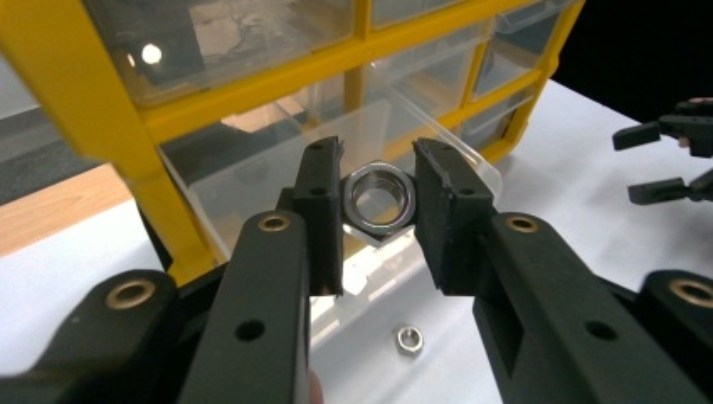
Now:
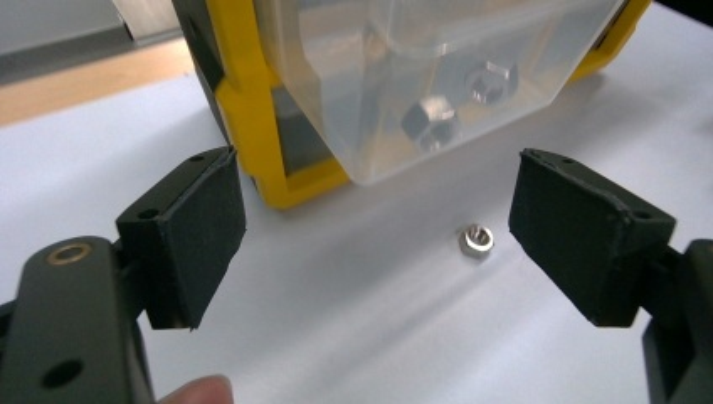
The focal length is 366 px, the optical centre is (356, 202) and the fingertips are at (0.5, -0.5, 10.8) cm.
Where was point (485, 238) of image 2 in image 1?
[416, 338]
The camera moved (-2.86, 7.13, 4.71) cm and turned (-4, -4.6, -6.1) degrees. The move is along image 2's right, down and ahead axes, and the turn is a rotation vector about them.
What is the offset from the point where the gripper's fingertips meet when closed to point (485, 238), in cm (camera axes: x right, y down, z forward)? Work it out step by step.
Same point in image 1: (416, 338)
Lens distortion: small
With the camera's turn undone = (416, 338) rotated by (4, 4.6, 6.1) degrees = (431, 318)
Shift in y = 318 - 238 = 80 px
Pixels from centre = 318 - 202 = 116 px
Depth = (focal length · move down - pixels from centre · move ahead) / shift = (366 · 7.13 - 116 · 4.71) / 80 = (2609.58 - 546.36) / 80 = 2063.22 / 80 = 25.8 cm
Right of the camera = (x - centre x) · depth / focal length = (485 - 356) · 25.8 / 366 = 9.1 cm
Down from the camera = (y - centre y) · depth / focal length = (238 - 202) · 25.8 / 366 = 2.5 cm
From the fingertips = (right, down, depth) - fingertips = (9.1, 2.5, 25.8) - (0.5, -0.5, 10.8) = (8.6, 3.0, 15.0) cm
Between the fingers? no
